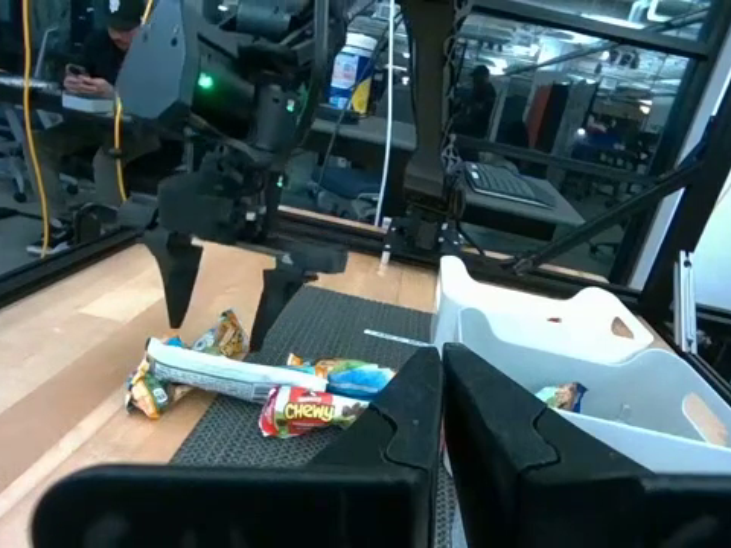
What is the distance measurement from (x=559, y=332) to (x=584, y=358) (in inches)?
1.28

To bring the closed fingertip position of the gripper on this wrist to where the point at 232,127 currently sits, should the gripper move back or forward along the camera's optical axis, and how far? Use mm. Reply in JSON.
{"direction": "forward", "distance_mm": 255}

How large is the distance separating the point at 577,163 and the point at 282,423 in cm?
364.2

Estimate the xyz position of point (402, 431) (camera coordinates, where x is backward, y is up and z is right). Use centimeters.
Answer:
(-6.5, -2.1, 0.5)

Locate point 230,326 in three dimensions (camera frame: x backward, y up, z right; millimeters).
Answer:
(-434, -46, -117)

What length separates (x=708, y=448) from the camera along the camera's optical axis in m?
0.30

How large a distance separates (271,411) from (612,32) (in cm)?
393.1

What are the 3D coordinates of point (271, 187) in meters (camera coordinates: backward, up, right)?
(-0.399, 0.069, -0.075)

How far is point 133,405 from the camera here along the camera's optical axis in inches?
14.55

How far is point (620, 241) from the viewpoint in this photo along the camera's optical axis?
3.43 m

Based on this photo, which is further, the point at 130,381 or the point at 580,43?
the point at 580,43

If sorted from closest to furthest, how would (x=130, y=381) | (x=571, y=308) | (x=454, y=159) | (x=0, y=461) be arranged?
1. (x=0, y=461)
2. (x=130, y=381)
3. (x=571, y=308)
4. (x=454, y=159)

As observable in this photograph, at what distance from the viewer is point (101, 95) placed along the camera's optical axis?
2.20 m

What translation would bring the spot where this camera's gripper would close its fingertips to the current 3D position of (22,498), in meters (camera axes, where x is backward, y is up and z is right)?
(-0.174, -0.108, -0.209)

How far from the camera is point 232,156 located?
36.4 centimetres

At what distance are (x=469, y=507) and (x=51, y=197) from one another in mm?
2924

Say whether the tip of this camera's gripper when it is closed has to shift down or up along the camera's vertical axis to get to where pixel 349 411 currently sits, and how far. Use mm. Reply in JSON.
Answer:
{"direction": "down", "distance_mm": 82}

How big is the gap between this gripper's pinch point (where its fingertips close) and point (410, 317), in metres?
0.50

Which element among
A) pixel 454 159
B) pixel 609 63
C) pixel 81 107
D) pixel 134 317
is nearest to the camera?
pixel 134 317

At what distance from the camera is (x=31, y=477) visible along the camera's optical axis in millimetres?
297

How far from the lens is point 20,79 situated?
215.5cm

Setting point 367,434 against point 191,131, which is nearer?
point 367,434

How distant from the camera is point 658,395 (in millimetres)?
419

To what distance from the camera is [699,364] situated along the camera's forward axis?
0.61 metres

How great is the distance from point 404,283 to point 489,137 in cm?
322.1

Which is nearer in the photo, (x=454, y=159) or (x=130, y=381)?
(x=130, y=381)

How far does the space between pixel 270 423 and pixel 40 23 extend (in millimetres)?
3645
